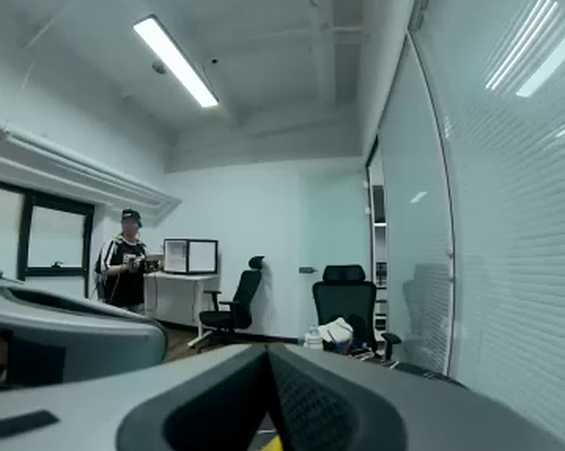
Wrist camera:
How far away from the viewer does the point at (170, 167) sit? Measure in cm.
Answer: 369 centimeters
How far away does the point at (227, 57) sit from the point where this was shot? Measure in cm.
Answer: 249 centimeters
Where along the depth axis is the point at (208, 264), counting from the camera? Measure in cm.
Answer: 302 centimeters
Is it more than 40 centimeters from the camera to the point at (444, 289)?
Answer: yes
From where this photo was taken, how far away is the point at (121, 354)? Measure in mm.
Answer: 85 millimeters
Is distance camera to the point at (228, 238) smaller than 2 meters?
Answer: no
